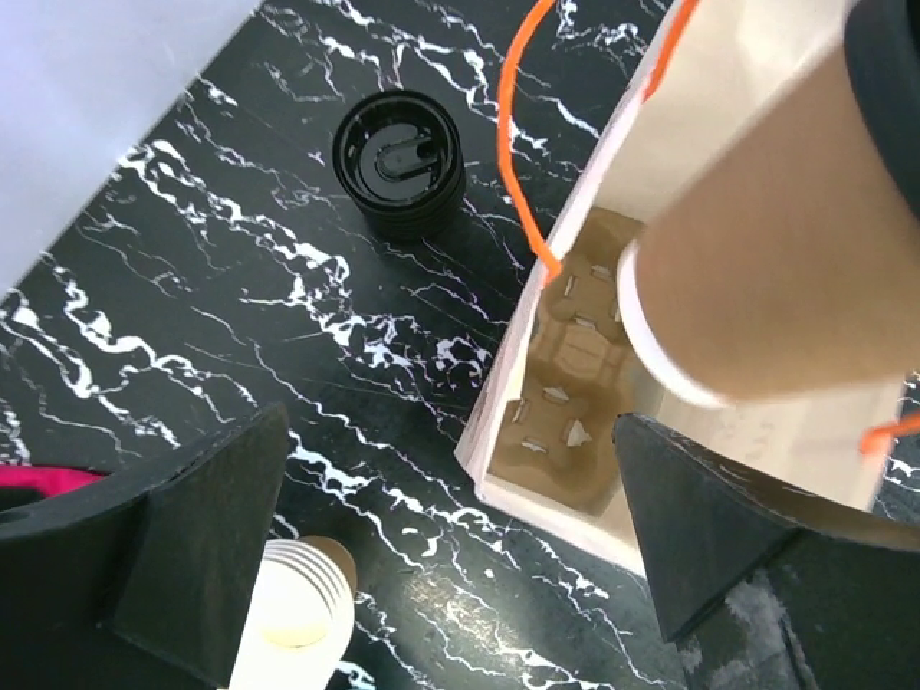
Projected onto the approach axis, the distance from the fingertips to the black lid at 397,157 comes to 28.6 centimeters.
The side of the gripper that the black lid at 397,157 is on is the left.
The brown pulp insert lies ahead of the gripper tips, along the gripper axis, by 14.0 centimeters.
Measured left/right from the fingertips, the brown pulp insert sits 7.1 centimeters right.
